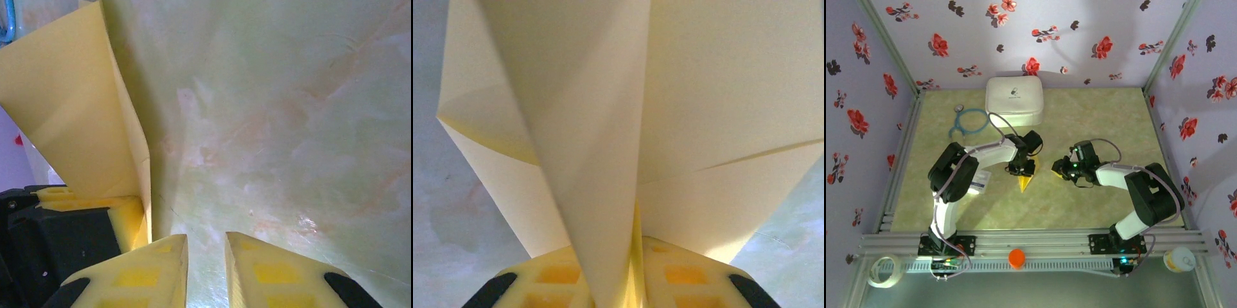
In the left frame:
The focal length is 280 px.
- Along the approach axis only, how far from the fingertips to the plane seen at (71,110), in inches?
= 3.1
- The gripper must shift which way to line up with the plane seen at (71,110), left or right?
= left
